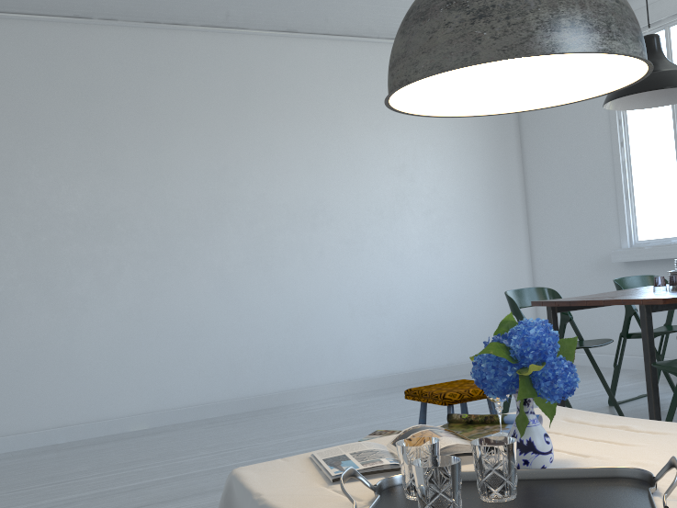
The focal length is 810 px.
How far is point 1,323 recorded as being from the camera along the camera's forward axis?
22.6 ft

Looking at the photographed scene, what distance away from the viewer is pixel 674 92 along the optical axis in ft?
17.4

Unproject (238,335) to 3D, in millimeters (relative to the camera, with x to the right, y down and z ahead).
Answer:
(-950, 779, 7774)

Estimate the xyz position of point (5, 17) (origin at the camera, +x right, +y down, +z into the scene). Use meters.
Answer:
(-2.80, -1.99, 7.05)

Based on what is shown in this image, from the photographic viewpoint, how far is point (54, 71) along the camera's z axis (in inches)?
284

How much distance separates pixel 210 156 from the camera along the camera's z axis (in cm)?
778

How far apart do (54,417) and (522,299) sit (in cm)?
406

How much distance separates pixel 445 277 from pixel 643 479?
723cm

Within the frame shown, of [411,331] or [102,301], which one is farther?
[411,331]

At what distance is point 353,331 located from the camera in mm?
8320

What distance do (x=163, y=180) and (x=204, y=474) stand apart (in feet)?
10.4

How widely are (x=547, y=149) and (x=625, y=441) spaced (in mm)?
7355

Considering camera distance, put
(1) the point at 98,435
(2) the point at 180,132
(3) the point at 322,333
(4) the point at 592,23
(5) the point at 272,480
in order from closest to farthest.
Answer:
(4) the point at 592,23 → (5) the point at 272,480 → (1) the point at 98,435 → (2) the point at 180,132 → (3) the point at 322,333

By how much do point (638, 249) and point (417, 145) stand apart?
2562 mm

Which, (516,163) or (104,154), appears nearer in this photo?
(104,154)

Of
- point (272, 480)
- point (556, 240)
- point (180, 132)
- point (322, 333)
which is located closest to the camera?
point (272, 480)

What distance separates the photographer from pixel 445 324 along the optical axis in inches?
348

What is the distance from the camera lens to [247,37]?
316 inches

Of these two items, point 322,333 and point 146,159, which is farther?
point 322,333

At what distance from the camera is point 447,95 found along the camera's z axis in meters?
2.12

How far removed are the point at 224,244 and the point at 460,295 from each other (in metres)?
2.74

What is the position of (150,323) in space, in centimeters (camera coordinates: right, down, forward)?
(-170, 63, 742)

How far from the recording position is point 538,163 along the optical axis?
362 inches
